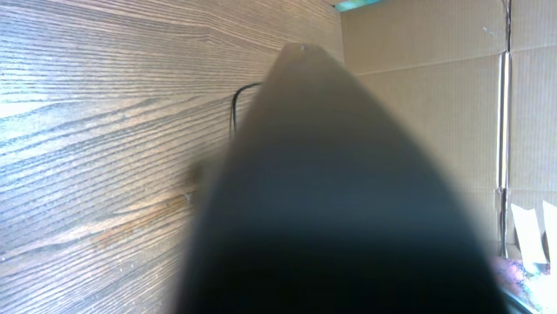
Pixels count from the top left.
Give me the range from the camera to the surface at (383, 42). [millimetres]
894 millimetres.
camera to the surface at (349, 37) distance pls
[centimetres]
94.8 centimetres.
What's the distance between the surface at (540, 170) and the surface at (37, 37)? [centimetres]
105.2 centimetres.
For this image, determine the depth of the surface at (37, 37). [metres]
0.252 metres.
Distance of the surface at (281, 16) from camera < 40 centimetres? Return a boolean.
False
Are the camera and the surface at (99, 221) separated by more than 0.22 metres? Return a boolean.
True
